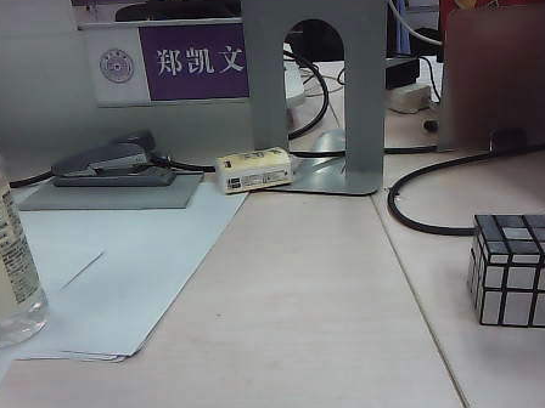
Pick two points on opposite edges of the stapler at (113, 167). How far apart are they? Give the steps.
Real span ≈ 5.1 cm
Opposite edges: (113, 140), (113, 186)
Span in the image = 186 - 140 = 46 px
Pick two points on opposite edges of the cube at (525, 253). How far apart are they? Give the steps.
Real span ≈ 7.9 cm
Opposite edges: (523, 326), (527, 214)
Span in the image = sqrt((527 - 523)^2 + (326 - 214)^2) = 112 px
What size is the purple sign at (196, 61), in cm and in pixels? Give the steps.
Real span ≈ 11.1 cm
Opposite edges: (144, 64), (245, 59)
Span in the image = sqrt((245 - 144)^2 + (64 - 59)^2) = 101 px
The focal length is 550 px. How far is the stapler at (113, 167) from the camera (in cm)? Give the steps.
Distance from the camera = focal length * real span / span in the image = 550 * 5.1 / 46 = 61.0 cm
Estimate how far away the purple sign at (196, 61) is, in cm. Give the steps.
Distance from the camera = focal length * real span / span in the image = 550 * 11.1 / 101 = 60.4 cm
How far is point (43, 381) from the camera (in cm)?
35.1
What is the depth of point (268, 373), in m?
0.347
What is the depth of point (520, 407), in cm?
31.3
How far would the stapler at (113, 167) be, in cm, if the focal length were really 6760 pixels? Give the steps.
Distance from the camera = focal length * real span / span in the image = 6760 * 5.1 / 46 = 749.5 cm
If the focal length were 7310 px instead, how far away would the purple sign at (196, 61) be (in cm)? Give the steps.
Distance from the camera = focal length * real span / span in the image = 7310 * 11.1 / 101 = 803.4 cm
